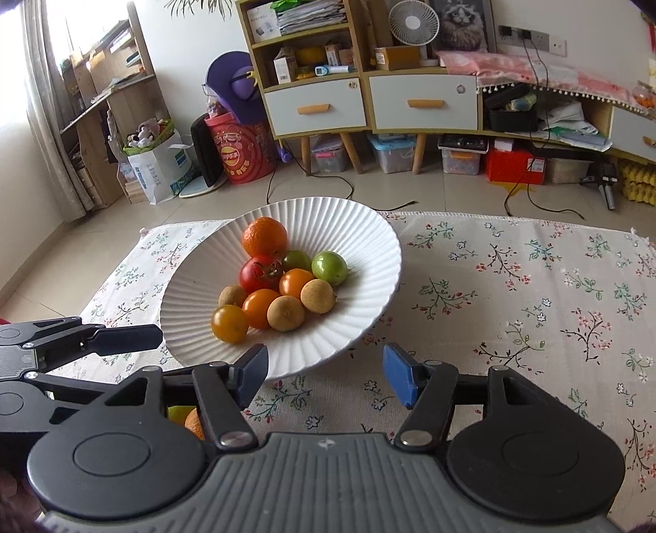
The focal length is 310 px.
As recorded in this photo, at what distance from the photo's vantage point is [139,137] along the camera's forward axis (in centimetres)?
117.5

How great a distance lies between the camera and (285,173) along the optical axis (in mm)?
1258

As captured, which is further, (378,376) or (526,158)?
(526,158)

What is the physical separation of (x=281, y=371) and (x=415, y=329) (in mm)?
108

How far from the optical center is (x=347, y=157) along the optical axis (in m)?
1.135

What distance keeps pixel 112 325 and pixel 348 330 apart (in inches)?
11.48

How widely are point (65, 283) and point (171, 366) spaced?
1440 mm

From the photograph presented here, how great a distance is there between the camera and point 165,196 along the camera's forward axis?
1406mm

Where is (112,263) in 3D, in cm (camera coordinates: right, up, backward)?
(-93.4, 6.4, -110.5)

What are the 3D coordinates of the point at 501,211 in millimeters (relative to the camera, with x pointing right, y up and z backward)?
(542, 207, -815)

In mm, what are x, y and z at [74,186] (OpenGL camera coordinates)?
(-1714, 627, -1488)

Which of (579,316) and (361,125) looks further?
(361,125)

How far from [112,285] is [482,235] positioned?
0.475 m

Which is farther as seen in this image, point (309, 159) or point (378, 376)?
point (309, 159)

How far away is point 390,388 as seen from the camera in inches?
7.47

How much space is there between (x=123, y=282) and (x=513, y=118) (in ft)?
3.609

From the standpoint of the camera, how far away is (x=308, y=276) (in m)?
0.237

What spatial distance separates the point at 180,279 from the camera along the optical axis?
0.864 feet

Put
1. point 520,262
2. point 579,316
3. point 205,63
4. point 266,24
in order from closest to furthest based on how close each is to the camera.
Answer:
point 579,316 → point 520,262 → point 266,24 → point 205,63

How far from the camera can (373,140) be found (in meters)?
1.057

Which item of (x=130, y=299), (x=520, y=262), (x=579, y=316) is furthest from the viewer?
(x=130, y=299)

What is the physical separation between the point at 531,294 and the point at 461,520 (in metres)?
0.239

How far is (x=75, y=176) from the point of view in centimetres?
146.5
